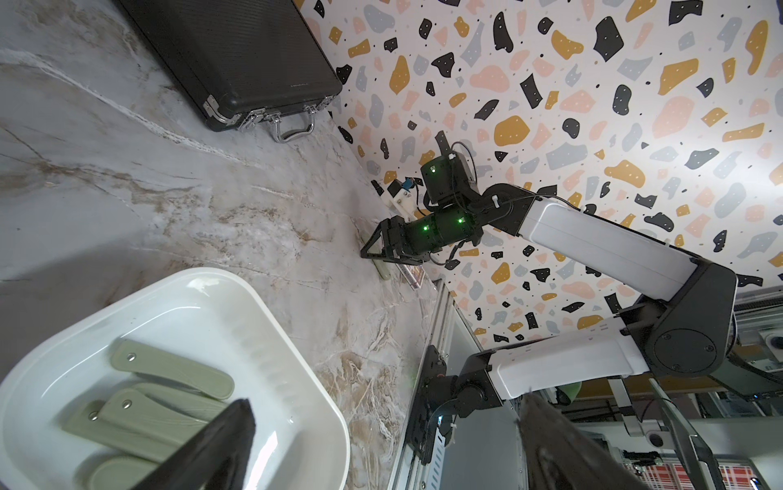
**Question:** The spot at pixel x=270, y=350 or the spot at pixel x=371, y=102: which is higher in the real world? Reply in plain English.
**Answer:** Of the spot at pixel x=270, y=350 and the spot at pixel x=371, y=102, the spot at pixel x=371, y=102 is higher.

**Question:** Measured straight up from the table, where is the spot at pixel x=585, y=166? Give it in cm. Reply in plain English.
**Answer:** Measured up from the table, the spot at pixel x=585, y=166 is at 39 centimeters.

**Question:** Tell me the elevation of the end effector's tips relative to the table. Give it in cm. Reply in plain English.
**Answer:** The fingertips are 25 centimeters off the table.

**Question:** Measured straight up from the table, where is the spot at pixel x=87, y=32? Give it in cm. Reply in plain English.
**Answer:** Relative to the table, the height of the spot at pixel x=87, y=32 is 0 centimeters.

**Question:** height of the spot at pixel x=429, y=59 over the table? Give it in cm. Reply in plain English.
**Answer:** The spot at pixel x=429, y=59 is 22 centimeters above the table.

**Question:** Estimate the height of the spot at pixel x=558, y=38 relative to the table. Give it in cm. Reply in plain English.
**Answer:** Relative to the table, the height of the spot at pixel x=558, y=38 is 41 centimeters.

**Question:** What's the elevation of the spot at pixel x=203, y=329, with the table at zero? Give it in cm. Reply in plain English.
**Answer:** Measured up from the table, the spot at pixel x=203, y=329 is at 0 centimeters.

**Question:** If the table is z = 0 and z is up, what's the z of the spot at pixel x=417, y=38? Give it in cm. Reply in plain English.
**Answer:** Relative to the table, the height of the spot at pixel x=417, y=38 is 21 centimeters.

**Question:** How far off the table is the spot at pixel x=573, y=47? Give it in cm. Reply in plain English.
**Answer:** Measured up from the table, the spot at pixel x=573, y=47 is at 43 centimeters.

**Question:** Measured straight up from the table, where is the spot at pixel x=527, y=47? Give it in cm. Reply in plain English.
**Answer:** The spot at pixel x=527, y=47 is 37 centimeters above the table.

